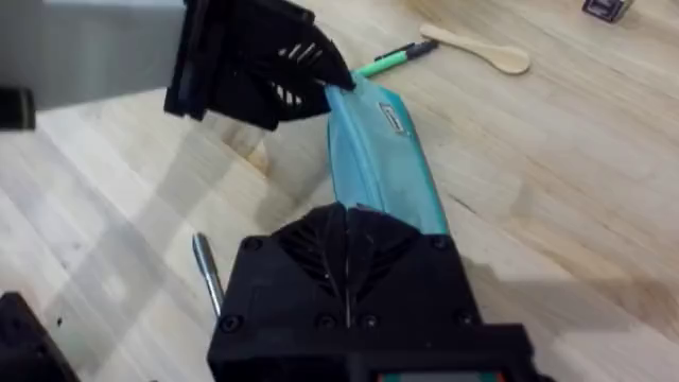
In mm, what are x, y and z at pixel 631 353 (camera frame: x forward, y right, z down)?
(285, 211, 124)

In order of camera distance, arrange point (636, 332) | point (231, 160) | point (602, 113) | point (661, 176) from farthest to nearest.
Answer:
point (231, 160)
point (602, 113)
point (661, 176)
point (636, 332)

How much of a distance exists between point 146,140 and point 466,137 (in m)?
0.362

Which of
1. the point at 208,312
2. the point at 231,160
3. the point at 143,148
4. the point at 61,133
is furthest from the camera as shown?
the point at 61,133

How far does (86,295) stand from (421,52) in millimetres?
447

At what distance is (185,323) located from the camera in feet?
1.280

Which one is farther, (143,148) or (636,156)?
(143,148)

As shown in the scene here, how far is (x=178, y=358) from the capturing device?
0.383 m

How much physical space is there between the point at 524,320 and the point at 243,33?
11.85 inches

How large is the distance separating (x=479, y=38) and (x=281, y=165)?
0.762 ft

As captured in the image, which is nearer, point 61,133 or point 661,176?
point 661,176

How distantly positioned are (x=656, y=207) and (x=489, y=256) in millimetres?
131

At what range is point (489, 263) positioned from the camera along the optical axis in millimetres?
326

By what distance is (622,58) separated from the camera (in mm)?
337

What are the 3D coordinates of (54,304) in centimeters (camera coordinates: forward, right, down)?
(44.0, -32.9, 13.5)

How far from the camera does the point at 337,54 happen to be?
280 mm

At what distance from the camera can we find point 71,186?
476 mm

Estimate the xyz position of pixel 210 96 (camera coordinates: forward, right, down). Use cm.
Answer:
(26.9, -9.3, -6.2)

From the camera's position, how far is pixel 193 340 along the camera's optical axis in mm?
383

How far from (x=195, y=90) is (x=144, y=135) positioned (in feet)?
0.809

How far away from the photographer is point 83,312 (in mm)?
427

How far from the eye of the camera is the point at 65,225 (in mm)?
464
